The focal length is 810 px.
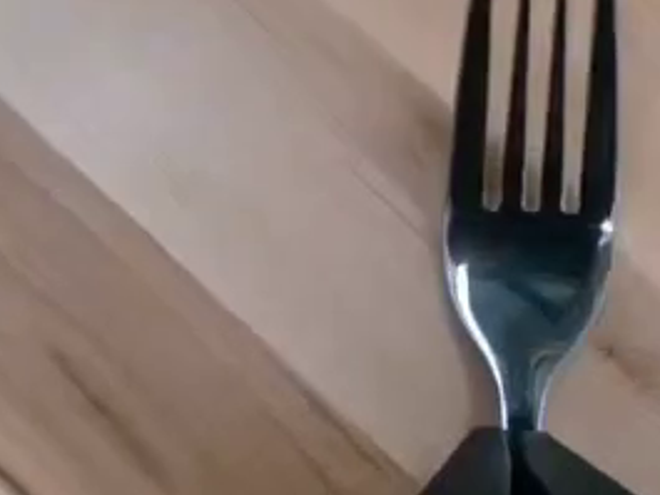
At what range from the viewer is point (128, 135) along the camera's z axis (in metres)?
0.129

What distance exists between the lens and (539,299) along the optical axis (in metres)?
0.111

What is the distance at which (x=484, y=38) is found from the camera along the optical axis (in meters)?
0.119

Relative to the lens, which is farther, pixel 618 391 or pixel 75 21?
pixel 75 21

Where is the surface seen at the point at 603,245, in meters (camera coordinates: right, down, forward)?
(0.039, 0.000, 0.111)

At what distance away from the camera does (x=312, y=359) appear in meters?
0.120

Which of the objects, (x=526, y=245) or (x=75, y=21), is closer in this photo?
(x=526, y=245)

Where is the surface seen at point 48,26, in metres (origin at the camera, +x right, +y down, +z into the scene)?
(-0.042, -0.033, 0.134)

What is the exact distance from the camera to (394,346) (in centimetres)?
11.7

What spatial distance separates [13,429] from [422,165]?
0.242ft

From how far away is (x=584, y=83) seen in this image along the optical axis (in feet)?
0.378

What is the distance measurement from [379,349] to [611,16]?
5.9cm

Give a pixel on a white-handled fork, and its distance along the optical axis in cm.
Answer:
[534,247], 11.1 cm

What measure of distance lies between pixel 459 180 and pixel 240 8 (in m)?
0.042

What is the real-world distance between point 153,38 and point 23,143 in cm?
2.6

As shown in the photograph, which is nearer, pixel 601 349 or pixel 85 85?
pixel 601 349

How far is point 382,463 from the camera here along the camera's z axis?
0.380 feet

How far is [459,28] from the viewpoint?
0.394 feet
